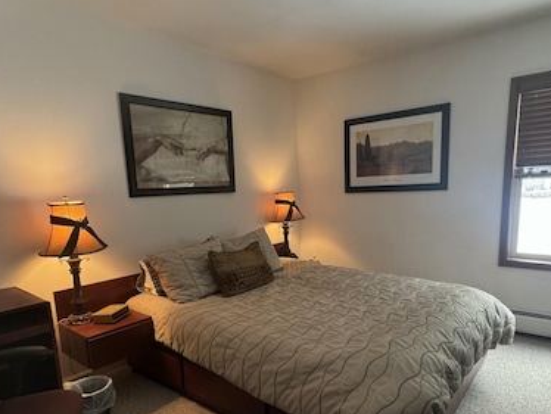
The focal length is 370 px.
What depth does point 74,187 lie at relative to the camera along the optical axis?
2.60 meters

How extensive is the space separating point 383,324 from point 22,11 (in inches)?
111

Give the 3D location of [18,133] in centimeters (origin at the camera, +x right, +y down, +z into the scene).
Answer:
(-156, -42, 238)

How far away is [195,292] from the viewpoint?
248cm

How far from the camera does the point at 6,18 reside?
7.84ft

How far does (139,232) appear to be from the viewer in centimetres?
291

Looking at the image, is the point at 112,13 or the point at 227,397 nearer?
the point at 227,397

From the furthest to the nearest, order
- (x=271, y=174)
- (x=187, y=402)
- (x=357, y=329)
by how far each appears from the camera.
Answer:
(x=271, y=174), (x=187, y=402), (x=357, y=329)

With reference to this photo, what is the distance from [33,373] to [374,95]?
140 inches

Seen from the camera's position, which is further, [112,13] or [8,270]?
[112,13]

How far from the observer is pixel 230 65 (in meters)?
3.60

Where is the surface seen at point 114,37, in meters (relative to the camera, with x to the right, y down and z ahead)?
(-1.13, -1.17, 2.83)

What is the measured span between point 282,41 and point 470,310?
2.52 metres

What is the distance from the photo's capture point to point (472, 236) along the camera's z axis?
3173 mm

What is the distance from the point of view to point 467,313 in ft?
6.52

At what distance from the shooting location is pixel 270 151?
13.1 feet

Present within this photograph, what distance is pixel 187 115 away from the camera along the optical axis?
3224 millimetres

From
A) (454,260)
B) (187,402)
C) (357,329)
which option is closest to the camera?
(357,329)

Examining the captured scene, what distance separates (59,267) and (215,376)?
52.0 inches

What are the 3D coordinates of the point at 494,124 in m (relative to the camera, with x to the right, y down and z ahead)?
(1.82, -0.66, 3.07)

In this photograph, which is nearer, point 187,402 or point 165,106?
point 187,402

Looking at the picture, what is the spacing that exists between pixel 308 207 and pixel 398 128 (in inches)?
51.8

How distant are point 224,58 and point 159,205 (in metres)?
1.49
